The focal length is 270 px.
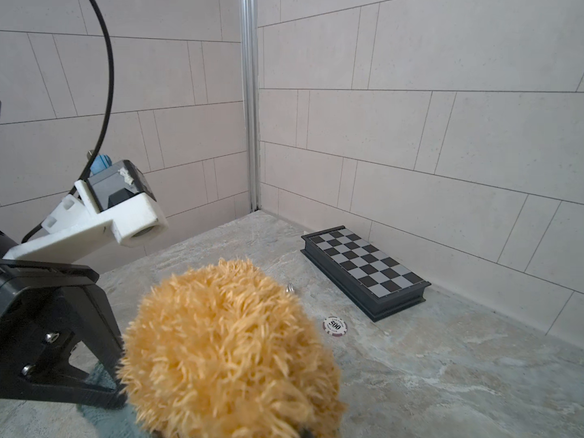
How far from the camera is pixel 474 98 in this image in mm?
496

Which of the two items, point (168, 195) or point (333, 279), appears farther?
point (168, 195)

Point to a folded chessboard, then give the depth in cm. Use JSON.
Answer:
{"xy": [366, 270], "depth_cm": 54.9}

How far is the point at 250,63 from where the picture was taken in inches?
30.35

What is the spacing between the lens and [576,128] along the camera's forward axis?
1.425ft

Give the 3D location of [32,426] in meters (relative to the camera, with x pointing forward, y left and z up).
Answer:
(0.289, 0.330, -0.247)

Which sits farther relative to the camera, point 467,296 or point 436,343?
point 467,296

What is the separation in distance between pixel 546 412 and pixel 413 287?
0.688 feet

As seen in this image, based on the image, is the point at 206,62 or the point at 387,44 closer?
the point at 387,44

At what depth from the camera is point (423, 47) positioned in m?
0.523

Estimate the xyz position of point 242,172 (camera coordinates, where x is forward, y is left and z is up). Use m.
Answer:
(0.873, 0.166, 0.134)

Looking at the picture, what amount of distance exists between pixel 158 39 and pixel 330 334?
68.5 centimetres

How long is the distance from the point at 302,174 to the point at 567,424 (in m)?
0.625

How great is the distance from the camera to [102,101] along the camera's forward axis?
0.555 meters

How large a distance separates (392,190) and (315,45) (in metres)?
0.347

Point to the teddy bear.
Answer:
(233, 359)

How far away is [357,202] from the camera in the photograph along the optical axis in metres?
0.686

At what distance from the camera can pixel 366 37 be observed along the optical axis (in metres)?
0.578

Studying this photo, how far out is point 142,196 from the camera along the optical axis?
0.553 feet
